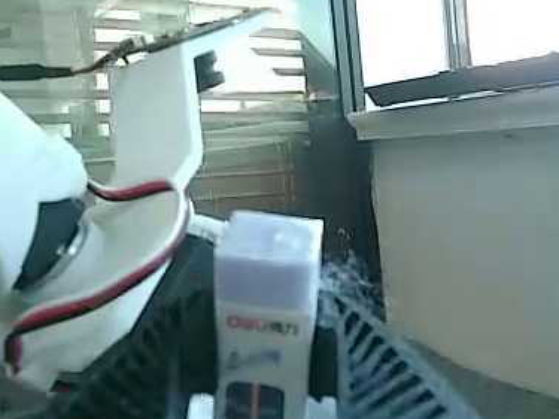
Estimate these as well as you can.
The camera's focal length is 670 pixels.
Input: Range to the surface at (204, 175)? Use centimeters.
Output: Maybe 73.9 centimeters.
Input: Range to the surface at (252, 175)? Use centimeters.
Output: Maybe 76.6 centimeters.
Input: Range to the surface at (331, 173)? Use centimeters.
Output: Maybe 79.6 centimeters.
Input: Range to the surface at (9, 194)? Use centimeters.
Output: Maybe 13.3 centimeters.
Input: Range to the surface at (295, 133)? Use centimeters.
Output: Maybe 79.1 centimeters.
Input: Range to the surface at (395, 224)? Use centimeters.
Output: Maybe 76.8 centimeters.
